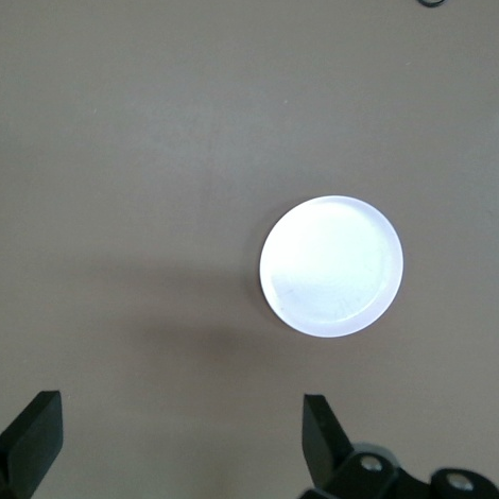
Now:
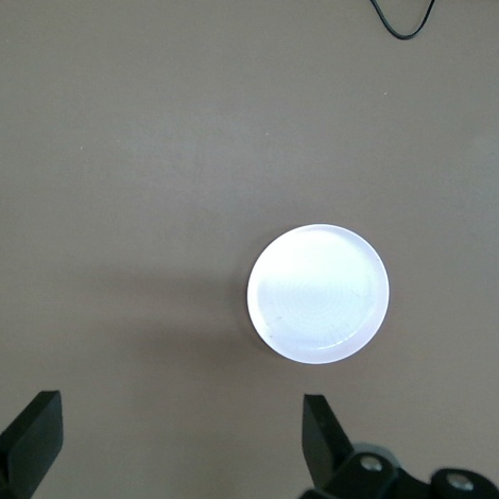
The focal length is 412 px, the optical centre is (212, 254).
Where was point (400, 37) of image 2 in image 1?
[427, 5]
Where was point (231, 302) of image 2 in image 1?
[243, 272]
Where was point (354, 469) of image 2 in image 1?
on the gripper
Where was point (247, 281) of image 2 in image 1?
[260, 253]
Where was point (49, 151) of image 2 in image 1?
[61, 112]
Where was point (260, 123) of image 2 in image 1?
[279, 90]
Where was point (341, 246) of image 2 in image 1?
[356, 220]
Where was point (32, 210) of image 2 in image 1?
[43, 173]
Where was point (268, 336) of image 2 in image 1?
[279, 308]
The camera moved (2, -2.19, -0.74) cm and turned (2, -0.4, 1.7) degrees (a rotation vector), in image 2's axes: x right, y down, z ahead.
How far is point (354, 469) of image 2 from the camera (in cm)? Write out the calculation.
Match in image 1: it moves with the camera, so can't triangulate
Estimated depth ~ 10.3 cm
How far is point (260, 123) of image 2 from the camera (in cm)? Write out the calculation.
Match in image 1: (279, 90)
Lens distortion: small
Without the rotation = (279, 90) rotated by (-2, 0.4, -1.7) degrees = (276, 104)
Disparity in y = 104 - 123 = -19 px
Pixels from centre = 104 - 254 = -150 px
Depth = (focal length * move down - pixels from centre * move ahead) / disparity = (412 * (-2.19) - (-150) * (-0.74)) / (-19) = (-902.28 - 111) / (-19) = -1013.28 / (-19) = 53.3 cm
